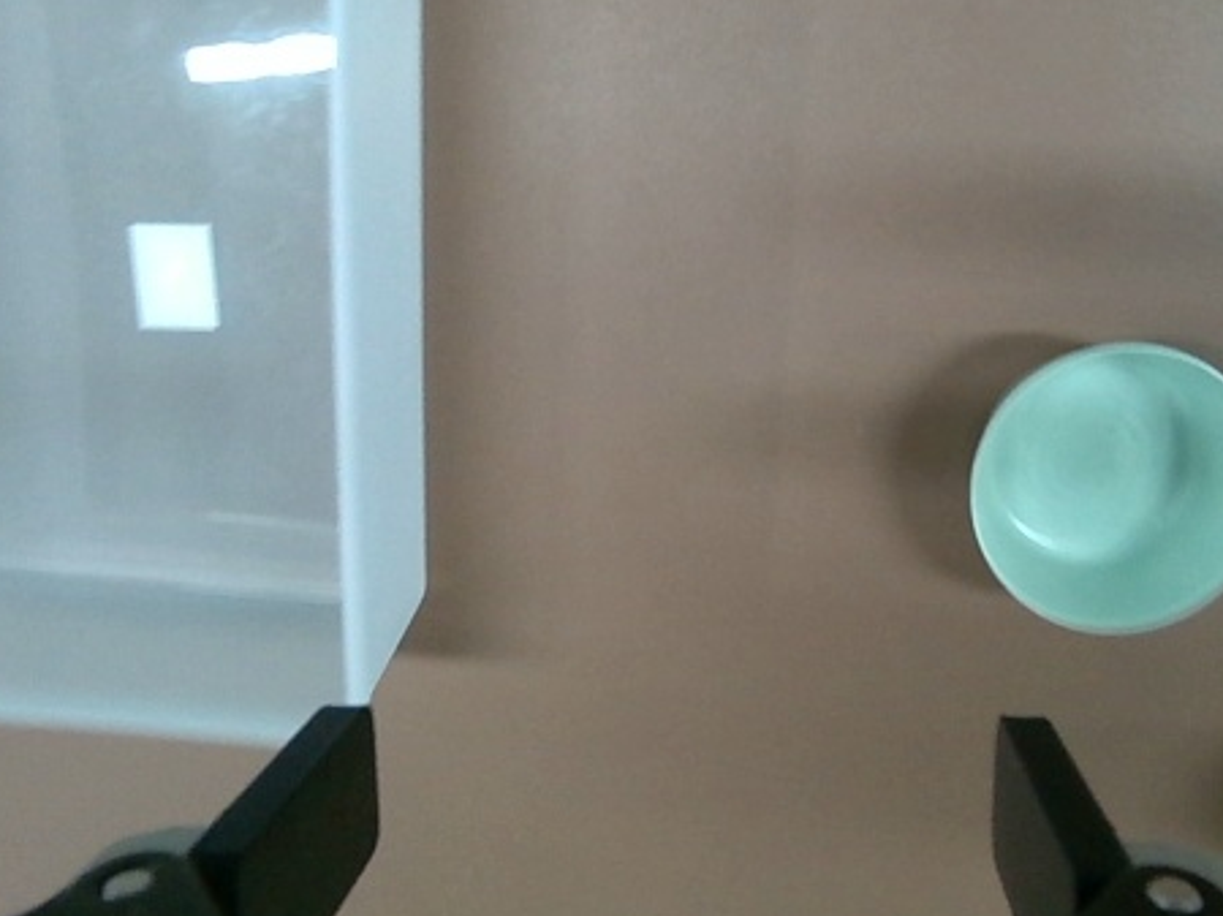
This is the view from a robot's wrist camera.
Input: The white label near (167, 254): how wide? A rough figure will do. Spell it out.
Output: four centimetres
